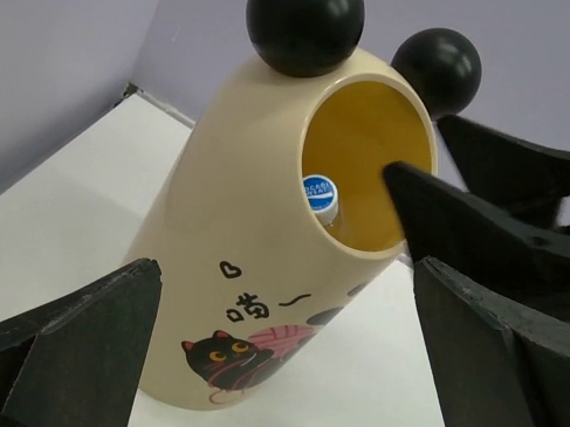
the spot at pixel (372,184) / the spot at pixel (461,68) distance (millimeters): 121
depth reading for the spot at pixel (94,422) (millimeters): 106
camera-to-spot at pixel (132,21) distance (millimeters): 650
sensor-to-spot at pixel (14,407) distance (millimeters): 79
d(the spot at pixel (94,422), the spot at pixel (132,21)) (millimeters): 652
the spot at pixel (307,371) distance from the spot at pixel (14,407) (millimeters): 498
